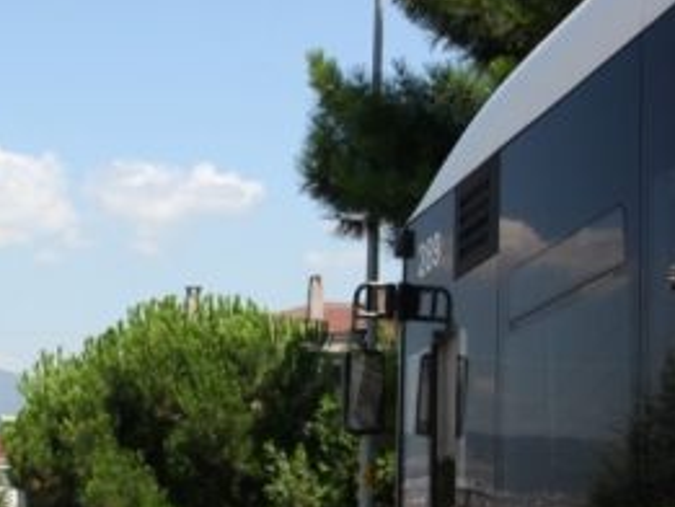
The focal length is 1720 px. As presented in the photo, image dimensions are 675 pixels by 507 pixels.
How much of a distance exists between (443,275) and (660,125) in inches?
105

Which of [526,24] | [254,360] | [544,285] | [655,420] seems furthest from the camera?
[254,360]

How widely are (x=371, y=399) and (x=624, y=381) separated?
314 centimetres

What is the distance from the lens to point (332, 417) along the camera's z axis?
2722cm

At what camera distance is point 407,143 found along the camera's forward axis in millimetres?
19515

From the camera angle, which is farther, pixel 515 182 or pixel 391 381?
pixel 391 381

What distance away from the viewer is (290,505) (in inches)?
1029

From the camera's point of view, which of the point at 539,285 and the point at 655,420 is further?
the point at 539,285

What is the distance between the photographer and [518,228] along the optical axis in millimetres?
7517

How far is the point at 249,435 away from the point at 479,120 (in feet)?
74.0

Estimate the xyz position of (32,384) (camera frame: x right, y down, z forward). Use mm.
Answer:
(-6157, 2627, 34270)

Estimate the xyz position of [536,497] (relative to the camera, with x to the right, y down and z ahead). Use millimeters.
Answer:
(808, 993, 6972)

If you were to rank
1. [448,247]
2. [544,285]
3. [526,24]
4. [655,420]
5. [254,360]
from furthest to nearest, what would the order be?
[254,360]
[526,24]
[448,247]
[544,285]
[655,420]

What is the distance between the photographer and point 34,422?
33294 mm

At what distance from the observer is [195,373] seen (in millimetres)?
30892

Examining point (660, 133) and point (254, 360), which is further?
point (254, 360)

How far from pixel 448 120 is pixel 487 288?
11648 millimetres

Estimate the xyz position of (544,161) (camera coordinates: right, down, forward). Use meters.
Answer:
(0.86, -0.38, 7.22)

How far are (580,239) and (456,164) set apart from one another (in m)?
1.98

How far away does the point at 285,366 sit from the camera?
101ft

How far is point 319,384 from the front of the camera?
29786 mm

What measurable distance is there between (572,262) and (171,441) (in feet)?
80.6

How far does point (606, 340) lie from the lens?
6.38 m
